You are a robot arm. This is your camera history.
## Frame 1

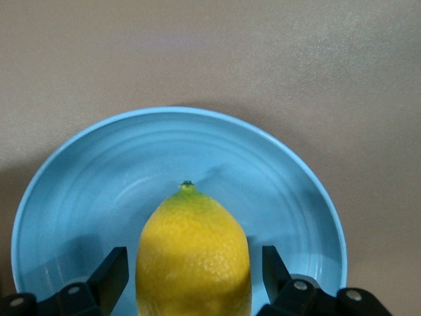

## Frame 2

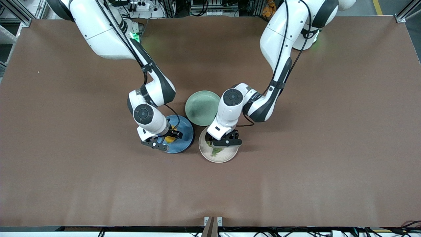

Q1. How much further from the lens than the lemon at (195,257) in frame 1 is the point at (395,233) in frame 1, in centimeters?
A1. 5.6

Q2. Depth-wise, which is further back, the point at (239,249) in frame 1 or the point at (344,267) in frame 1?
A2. point at (344,267) in frame 1

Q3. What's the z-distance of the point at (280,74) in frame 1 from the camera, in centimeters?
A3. 15.1

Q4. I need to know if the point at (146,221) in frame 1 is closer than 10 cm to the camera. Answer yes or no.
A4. no

